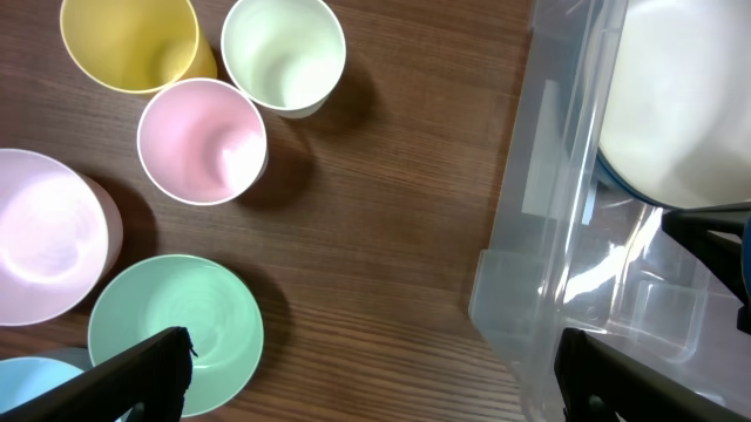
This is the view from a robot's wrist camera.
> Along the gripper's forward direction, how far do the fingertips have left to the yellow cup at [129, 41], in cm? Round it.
Around 22cm to go.
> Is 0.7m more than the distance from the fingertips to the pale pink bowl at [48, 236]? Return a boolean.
true
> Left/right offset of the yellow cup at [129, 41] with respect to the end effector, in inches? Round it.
Maybe 7in left.
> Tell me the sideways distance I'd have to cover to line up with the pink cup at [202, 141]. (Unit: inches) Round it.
Around 5in left.
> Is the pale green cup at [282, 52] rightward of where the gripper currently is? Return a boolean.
false
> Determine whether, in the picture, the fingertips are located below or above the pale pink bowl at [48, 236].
In the picture, the fingertips are below the pale pink bowl at [48, 236].
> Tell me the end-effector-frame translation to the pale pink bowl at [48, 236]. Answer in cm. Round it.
The TCP reaches the pale pink bowl at [48, 236] after a tool-frame translation of 26cm left, 7cm down and 18cm forward.
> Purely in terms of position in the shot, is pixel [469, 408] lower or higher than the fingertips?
In the shot, pixel [469, 408] appears lower than the fingertips.
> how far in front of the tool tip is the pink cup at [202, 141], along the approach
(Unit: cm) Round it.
About 23cm.
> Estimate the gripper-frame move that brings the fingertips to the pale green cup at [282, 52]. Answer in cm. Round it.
Move the gripper 8cm left, 5cm up and 26cm forward.
